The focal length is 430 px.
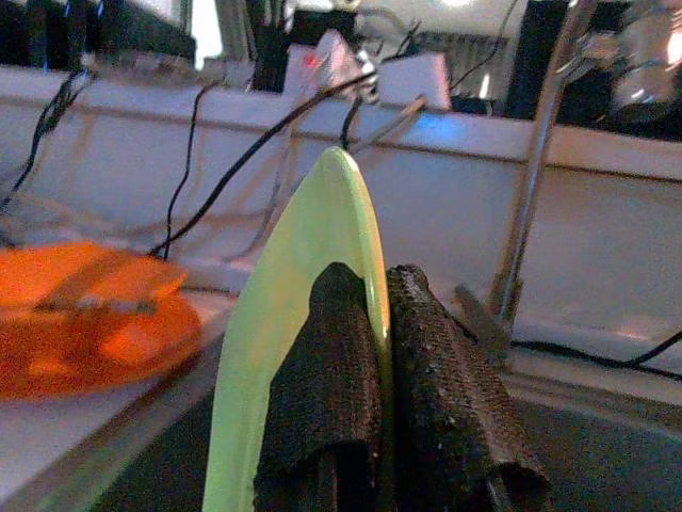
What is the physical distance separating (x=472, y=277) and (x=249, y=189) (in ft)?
0.842

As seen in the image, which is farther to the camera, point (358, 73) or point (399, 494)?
point (358, 73)

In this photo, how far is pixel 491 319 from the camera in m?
0.379

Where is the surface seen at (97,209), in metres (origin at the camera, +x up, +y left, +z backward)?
(0.051, 0.296, -0.518)

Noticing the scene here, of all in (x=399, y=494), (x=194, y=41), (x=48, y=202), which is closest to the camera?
(x=399, y=494)

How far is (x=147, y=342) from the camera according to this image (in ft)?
1.160

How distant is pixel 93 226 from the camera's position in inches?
20.46

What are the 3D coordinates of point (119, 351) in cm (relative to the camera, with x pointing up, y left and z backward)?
(-8.0, 17.5, -33.9)

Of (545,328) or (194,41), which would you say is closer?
(545,328)

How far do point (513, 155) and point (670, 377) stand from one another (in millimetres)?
276

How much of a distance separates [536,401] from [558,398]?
0.075 feet

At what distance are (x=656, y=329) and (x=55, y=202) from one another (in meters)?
0.706

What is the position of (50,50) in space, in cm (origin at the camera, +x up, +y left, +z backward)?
(27.0, 38.7, -56.9)

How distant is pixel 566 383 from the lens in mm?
396

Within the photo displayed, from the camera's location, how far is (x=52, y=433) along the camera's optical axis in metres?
0.258

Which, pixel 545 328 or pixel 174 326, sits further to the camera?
pixel 545 328

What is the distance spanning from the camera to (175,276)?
0.378m

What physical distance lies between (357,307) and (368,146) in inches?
14.88

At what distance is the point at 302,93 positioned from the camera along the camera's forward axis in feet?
1.451

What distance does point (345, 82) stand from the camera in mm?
441

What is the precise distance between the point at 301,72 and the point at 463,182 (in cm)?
22.9

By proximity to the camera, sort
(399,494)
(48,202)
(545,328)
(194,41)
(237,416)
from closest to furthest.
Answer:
(399,494) < (237,416) < (545,328) < (48,202) < (194,41)

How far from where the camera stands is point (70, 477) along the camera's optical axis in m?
0.229
